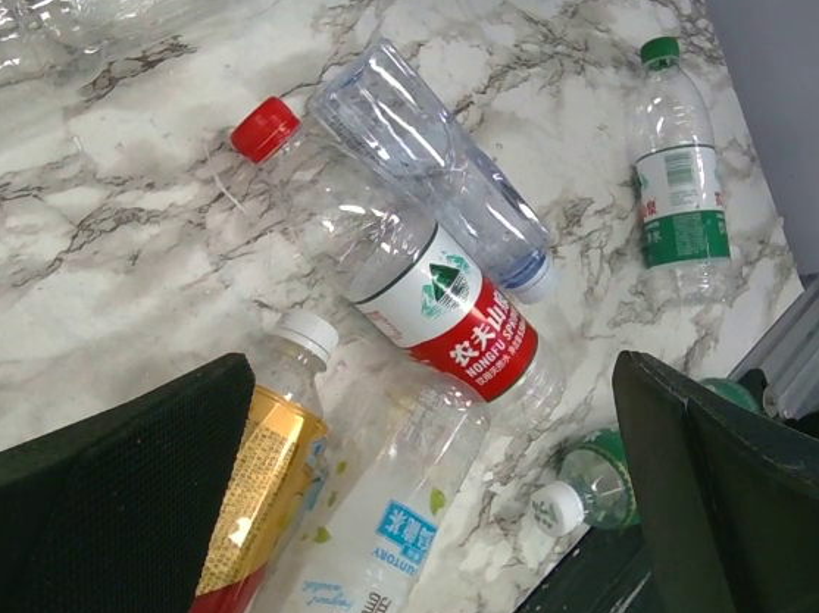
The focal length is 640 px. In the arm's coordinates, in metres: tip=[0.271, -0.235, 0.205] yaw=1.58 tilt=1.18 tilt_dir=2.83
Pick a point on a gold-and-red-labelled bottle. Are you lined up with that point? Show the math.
Gold-and-red-labelled bottle: at (280, 469)
Going straight down, the gripper lands at: (193, 391)
Error right in the image ≈ 0.020 m
Error up in the image ≈ -0.033 m
Image right, in the arm's axes = (cos(yaw), sin(yaw)) = (cos(1.58), sin(1.58)) = (-0.009, 1.000)
Image up, in the arm's axes = (-sin(yaw), cos(yaw)) = (-1.000, -0.009)
Move = error right × image right + error up × image up = 0.020 × (-0.009, 1.000) + (-0.033) × (-1.000, -0.009) = (0.033, 0.020) m
Target = tip + move = (0.271, -0.235) + (0.033, 0.020) = (0.304, -0.215) m
Distance to move = √(0.033² + 0.020²) = 0.039 m
Lined up (within 0.02 m)? 0.039 ≥ 0.02, so no
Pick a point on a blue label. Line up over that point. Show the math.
Blue label: at (406, 528)
Going straight down, the gripper lands at: (193, 391)
Error right in the image ≈ 0.082 m
Error up in the image ≈ -0.063 m
Image right, in the arm's axes = (cos(yaw), sin(yaw)) = (cos(1.58), sin(1.58)) = (-0.009, 1.000)
Image up, in the arm's axes = (-sin(yaw), cos(yaw)) = (-1.000, -0.009)
Move = error right × image right + error up × image up = 0.082 × (-0.009, 1.000) + (-0.063) × (-1.000, -0.009) = (0.062, 0.083) m
Target = tip + move = (0.271, -0.235) + (0.062, 0.083) = (0.333, -0.152) m
Distance to move = √(0.062² + 0.083²) = 0.104 m
Lined up to begin with (within 0.02 m)? 0.104 ≥ 0.02, so no
